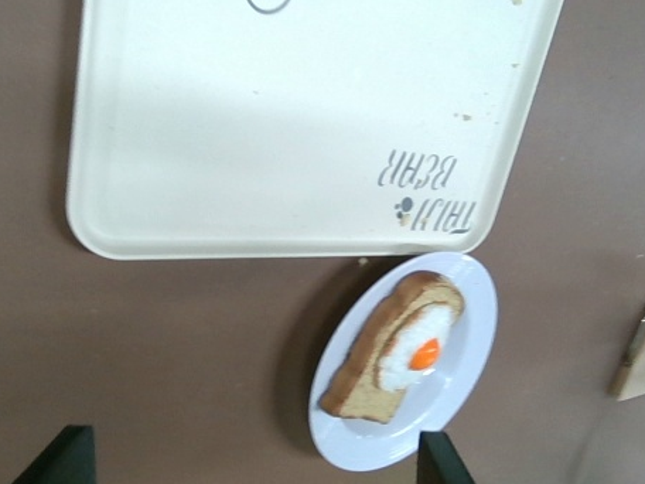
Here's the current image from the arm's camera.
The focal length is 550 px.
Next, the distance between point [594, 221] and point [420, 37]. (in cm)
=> 37.5
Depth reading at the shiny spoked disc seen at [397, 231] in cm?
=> no shiny spoked disc in this image
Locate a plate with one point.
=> [471, 331]
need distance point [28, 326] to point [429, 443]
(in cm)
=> 26.2
